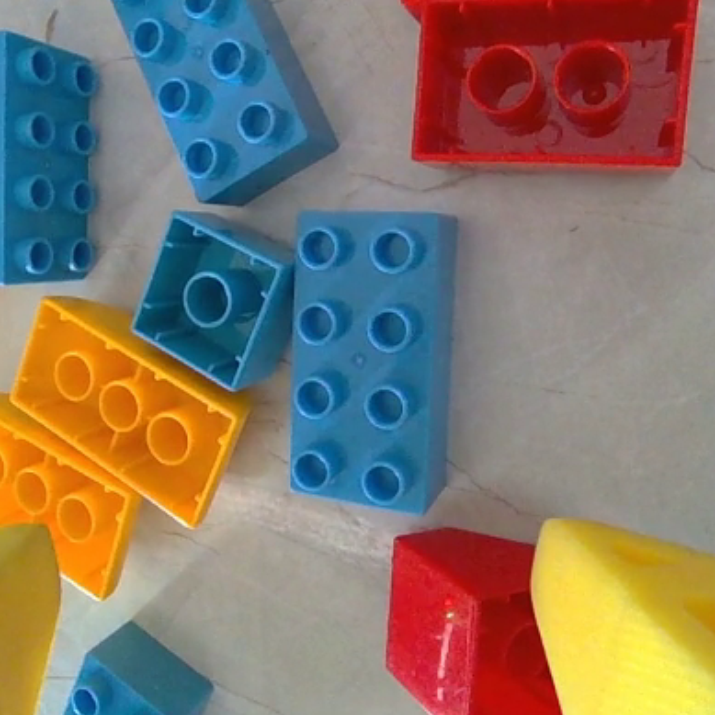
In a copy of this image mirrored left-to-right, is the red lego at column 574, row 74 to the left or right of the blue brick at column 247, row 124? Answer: left
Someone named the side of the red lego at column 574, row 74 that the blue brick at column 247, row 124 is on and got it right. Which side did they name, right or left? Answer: left
